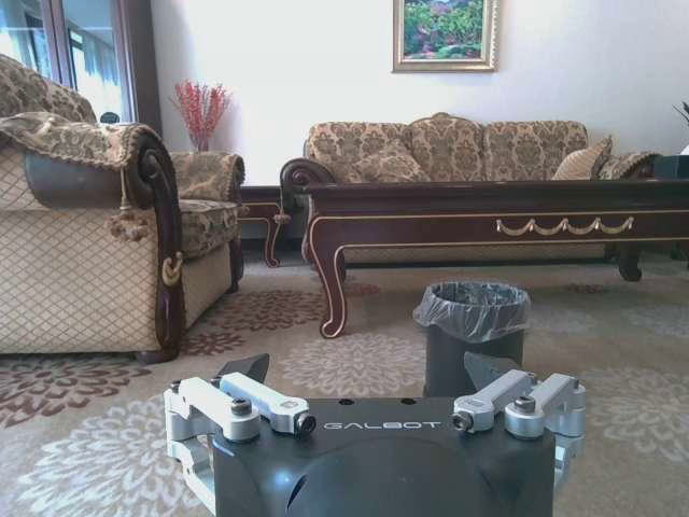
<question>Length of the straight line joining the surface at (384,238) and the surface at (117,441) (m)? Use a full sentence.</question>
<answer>From the surface at (384,238) to the surface at (117,441) it is 0.90 metres.</answer>
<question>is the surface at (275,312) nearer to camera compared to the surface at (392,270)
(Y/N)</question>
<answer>Y.</answer>
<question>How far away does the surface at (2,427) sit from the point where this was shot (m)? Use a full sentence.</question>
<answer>In camera coordinates, the surface at (2,427) has a depth of 0.91 metres.</answer>
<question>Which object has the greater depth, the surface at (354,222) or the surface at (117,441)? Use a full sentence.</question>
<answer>Between the surface at (354,222) and the surface at (117,441), the object deeper in the scene is the surface at (354,222).</answer>
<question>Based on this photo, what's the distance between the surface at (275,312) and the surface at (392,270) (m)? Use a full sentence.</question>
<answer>The surface at (275,312) and the surface at (392,270) sit about 0.99 metres from each other.</answer>
